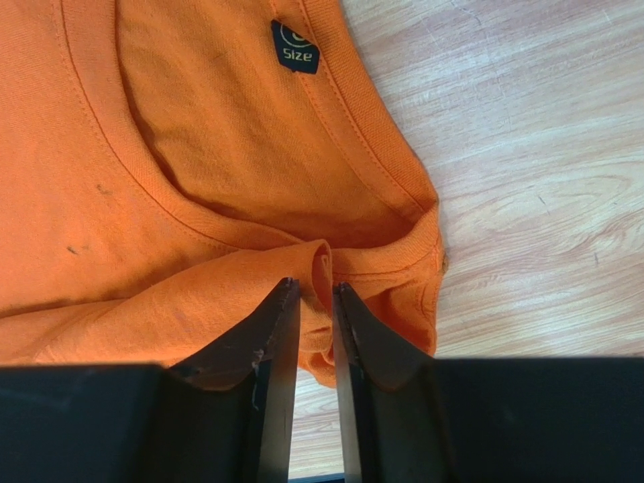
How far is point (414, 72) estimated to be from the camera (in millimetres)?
153

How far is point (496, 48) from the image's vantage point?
0.15 m

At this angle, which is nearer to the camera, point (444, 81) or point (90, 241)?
point (444, 81)

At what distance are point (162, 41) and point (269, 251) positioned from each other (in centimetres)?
8.6

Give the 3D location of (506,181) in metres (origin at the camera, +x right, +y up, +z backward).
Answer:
(0.073, 0.024, -0.172)

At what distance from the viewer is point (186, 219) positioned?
187 millimetres

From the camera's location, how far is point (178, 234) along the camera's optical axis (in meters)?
0.20

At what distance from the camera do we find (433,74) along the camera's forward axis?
152 millimetres

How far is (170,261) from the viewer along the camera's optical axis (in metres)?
0.20

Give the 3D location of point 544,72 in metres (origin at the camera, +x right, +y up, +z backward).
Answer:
(0.077, 0.058, -0.149)

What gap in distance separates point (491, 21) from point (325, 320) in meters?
0.12

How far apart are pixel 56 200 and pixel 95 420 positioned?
197 millimetres

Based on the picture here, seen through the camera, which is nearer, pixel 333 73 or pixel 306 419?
pixel 333 73

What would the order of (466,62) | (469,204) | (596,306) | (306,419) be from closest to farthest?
(466,62) < (469,204) < (596,306) < (306,419)

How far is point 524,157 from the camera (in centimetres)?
16.6

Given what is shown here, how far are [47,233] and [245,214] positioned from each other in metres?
0.10

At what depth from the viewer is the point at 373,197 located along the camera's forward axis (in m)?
0.18
